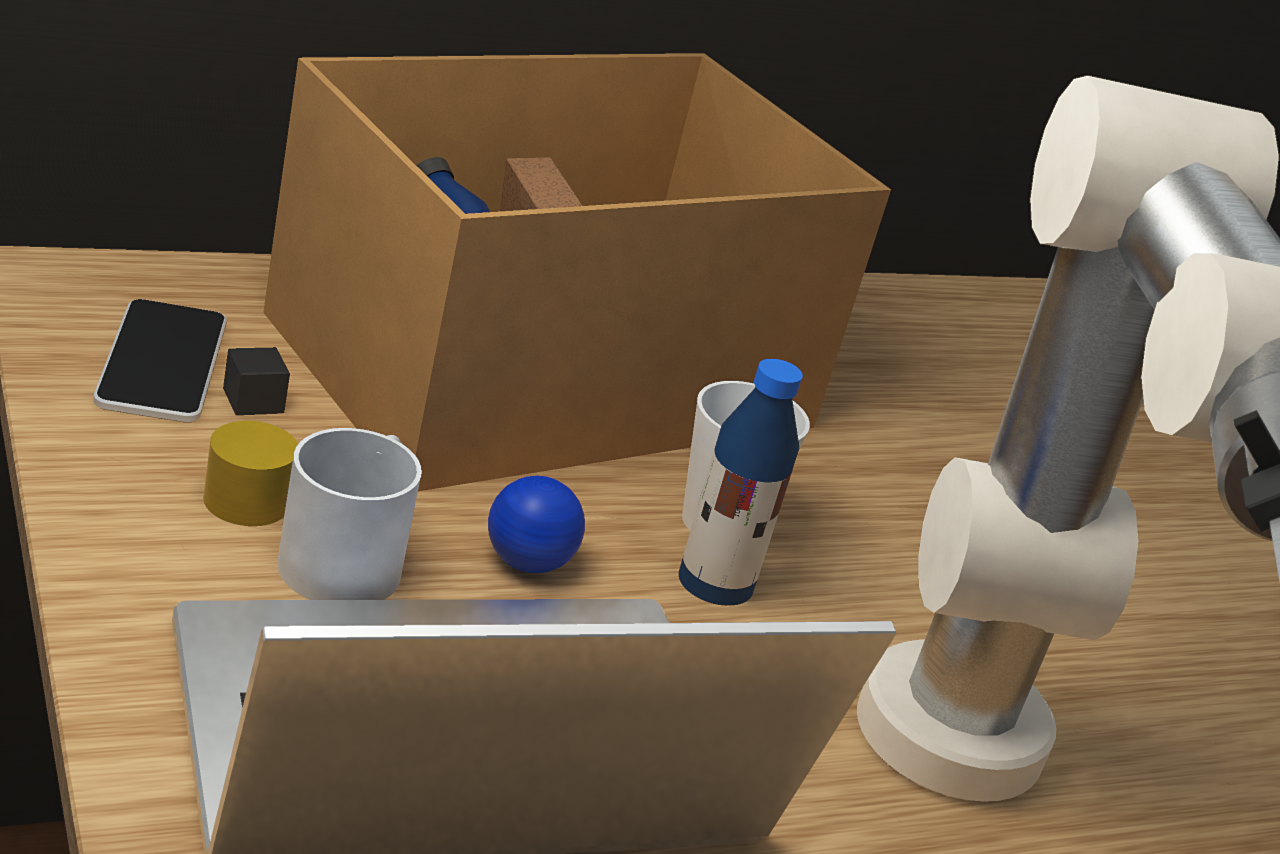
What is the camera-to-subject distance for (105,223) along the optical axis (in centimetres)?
176.3

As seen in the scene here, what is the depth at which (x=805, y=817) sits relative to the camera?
3.691 ft

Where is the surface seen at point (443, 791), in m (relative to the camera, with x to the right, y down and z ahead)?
(-0.103, 0.191, 0.971)

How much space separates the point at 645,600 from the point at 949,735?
0.738 ft

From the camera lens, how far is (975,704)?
1163 mm

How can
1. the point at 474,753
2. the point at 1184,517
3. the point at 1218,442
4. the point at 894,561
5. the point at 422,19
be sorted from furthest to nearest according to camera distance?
the point at 422,19, the point at 1184,517, the point at 894,561, the point at 474,753, the point at 1218,442

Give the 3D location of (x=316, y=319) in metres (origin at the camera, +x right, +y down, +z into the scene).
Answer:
(-0.247, -0.082, 1.413)

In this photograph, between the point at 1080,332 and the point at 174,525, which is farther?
the point at 174,525

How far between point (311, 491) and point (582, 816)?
281mm

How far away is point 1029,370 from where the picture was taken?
42.82 inches

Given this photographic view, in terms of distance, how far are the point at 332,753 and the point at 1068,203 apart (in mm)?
496

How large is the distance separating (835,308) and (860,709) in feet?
1.247

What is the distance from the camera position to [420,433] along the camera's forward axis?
1297 mm

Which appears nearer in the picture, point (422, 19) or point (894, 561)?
point (894, 561)

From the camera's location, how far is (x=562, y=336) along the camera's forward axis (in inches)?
52.00

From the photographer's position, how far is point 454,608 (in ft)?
3.943

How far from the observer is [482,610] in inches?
47.51
